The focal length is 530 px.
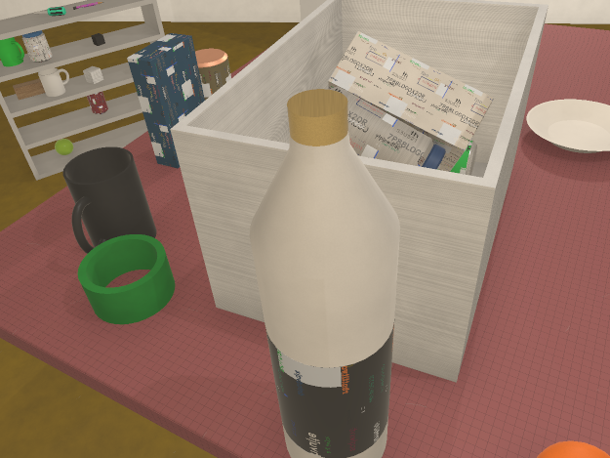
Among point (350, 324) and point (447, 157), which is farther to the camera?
point (447, 157)

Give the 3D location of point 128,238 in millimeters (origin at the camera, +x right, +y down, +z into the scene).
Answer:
(-202, 11, 606)

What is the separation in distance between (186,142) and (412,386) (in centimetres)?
29.7

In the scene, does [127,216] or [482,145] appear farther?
[482,145]

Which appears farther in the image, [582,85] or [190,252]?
[582,85]

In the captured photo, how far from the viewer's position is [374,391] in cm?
36.1

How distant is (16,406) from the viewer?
1275mm

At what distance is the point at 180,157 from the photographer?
1.498ft

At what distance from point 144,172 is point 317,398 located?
0.551 metres

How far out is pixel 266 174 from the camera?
426mm

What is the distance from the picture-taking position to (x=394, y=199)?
1.276 ft

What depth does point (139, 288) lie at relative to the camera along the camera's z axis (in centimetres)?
54.8

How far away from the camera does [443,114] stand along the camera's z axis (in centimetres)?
57.3

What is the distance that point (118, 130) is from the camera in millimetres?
2276

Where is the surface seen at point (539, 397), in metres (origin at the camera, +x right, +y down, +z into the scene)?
(0.208, 0.150, 0.472)

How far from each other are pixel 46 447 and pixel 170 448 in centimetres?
28.4

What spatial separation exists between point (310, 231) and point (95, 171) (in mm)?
467
